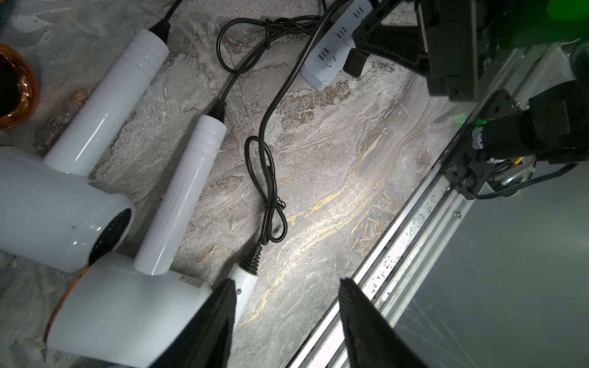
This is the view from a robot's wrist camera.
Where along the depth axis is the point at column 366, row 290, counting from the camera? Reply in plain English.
It's 0.303 meters away.
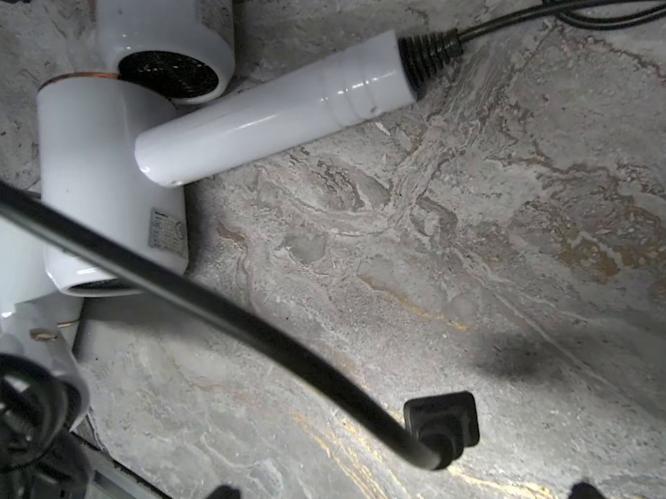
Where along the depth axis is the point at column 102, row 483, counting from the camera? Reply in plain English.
It's 0.331 meters away.
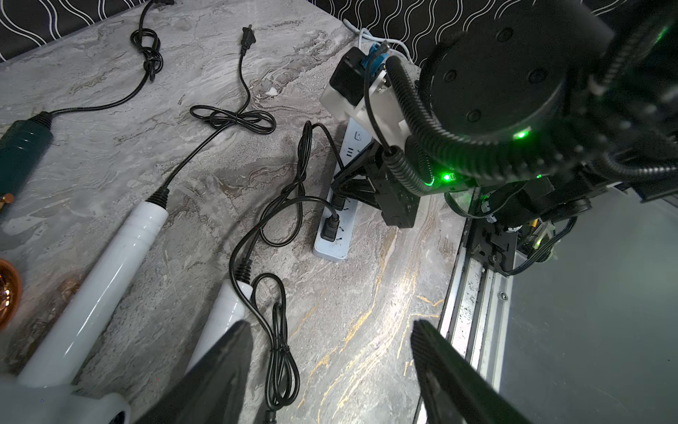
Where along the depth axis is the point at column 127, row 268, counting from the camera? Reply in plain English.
It's 0.245 meters away.
